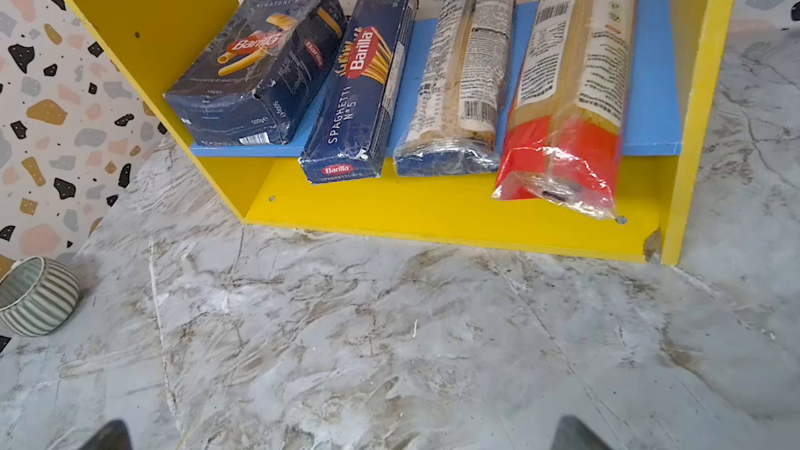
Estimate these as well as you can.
Is the ribbed grey bowl seen at [37, 290] more than 8 centimetres wide from edge to edge?

Yes

To drag the ribbed grey bowl seen at [37, 290] across to the blue board seen at [654, 128], does it go up or down in the image?

up

Imagine someone sliding the blue board seen at [654, 128] over to the ribbed grey bowl seen at [37, 290]. Right or left, in the image?

left

To get the blue board seen at [654, 128] over to the ribbed grey bowl seen at [37, 290], would it have to move closer to the camera or farther from the camera?

farther

